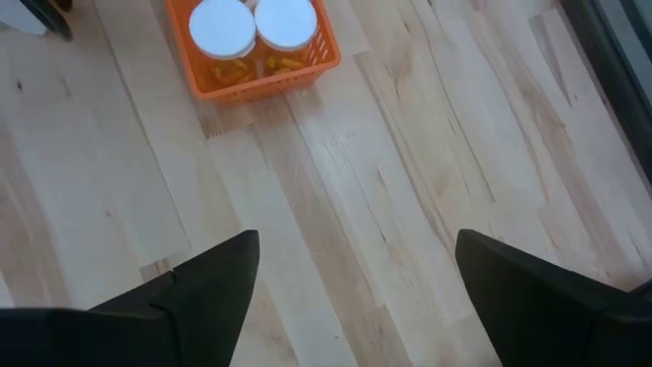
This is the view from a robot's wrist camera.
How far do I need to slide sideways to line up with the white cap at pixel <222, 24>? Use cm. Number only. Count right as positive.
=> -8.4
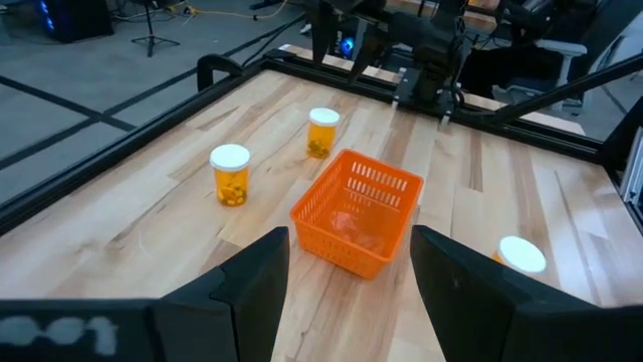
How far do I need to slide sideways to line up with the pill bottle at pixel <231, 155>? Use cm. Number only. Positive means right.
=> -11.9
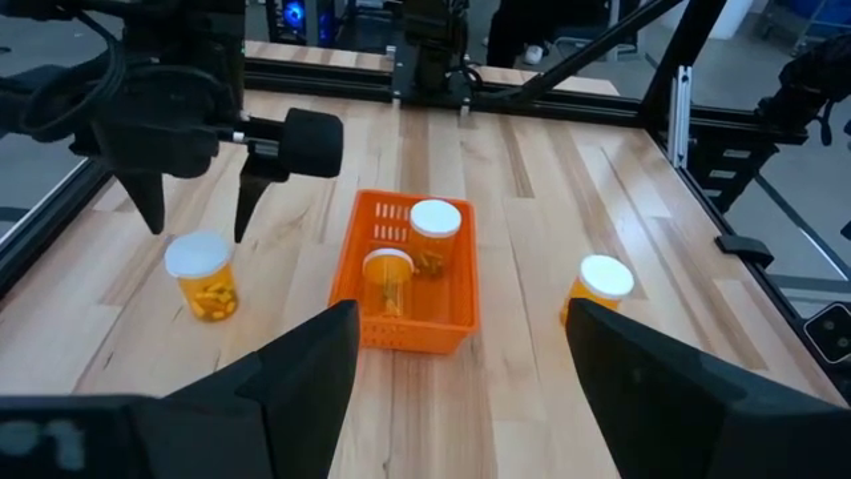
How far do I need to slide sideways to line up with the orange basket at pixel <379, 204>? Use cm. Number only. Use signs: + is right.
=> -5.9
